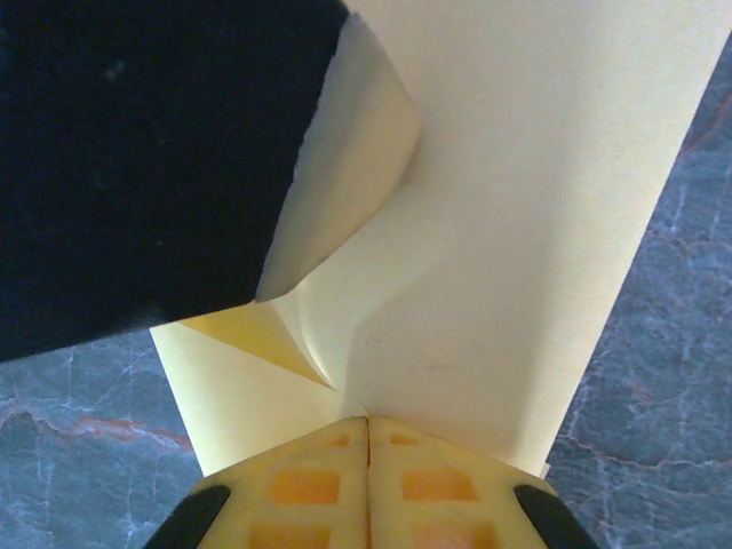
Query: How far should you strafe to line up with the paper at 455,317 (millimeters)? A rough figure will do. Reply in plain English.
Result: The side offset from the fingertips to the paper at 455,317 works out to 16 mm to the right.
Query: How much farther forward along the tool axis is the paper at 455,317 than the fingertips (millimeters)? A rough figure will do. Reply in plain English.
Result: Ignoring sideways offset, the paper at 455,317 is ahead of the fingertips along the gripper's axis by 7 mm.
Query: Estimate the vertical offset, in the tool frame, from the end-effector axis to the paper at 455,317. Answer in millimeters. A rough figure will do. Reply in plain English.
Result: In the end effector frame, the vertical misalignment between the approach axis and the paper at 455,317 is 25 mm up.
